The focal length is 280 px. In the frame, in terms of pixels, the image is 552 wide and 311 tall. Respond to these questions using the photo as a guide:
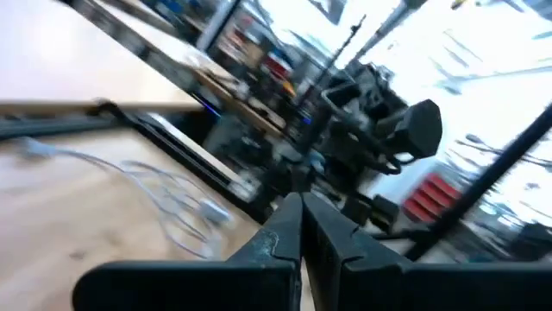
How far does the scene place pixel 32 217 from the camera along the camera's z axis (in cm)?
33.1

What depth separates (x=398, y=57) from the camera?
4.127 m

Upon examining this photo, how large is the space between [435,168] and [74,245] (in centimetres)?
453.9

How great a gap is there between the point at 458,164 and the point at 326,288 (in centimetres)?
461.0

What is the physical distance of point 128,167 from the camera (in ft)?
1.772

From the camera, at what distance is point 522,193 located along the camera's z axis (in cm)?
350.4

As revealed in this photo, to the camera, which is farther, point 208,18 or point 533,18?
point 208,18

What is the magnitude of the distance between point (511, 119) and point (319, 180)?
4418 mm

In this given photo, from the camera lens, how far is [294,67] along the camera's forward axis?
4012mm

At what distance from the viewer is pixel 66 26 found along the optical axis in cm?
100.2

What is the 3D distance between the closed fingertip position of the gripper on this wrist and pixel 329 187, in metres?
0.291

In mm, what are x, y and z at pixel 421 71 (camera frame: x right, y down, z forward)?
(2142, -1288, 4142)

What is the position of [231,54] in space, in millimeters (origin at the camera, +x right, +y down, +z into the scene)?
(-749, -1659, 4504)

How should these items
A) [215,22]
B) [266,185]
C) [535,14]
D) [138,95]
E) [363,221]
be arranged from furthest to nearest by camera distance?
[215,22], [535,14], [138,95], [266,185], [363,221]

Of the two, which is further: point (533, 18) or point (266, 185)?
point (533, 18)

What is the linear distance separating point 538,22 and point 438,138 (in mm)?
4110

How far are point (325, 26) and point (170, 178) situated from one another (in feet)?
15.019

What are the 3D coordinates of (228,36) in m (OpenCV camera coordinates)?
(-0.805, -1.952, 4.498)

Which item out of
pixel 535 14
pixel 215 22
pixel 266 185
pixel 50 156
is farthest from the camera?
pixel 215 22

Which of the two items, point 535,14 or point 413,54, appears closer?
point 535,14

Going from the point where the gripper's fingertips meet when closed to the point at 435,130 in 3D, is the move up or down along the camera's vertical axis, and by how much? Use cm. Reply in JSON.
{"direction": "up", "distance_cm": 5.3}

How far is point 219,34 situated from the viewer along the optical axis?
4411 mm

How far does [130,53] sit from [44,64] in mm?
652

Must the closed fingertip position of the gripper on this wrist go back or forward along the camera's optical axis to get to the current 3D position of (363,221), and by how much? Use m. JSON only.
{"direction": "forward", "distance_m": 0.253}

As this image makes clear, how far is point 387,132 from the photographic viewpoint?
0.367 m

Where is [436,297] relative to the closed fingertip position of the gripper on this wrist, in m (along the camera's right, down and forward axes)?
(0.010, -0.001, -0.074)

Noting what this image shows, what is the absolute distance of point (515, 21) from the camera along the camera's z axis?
3.213 metres
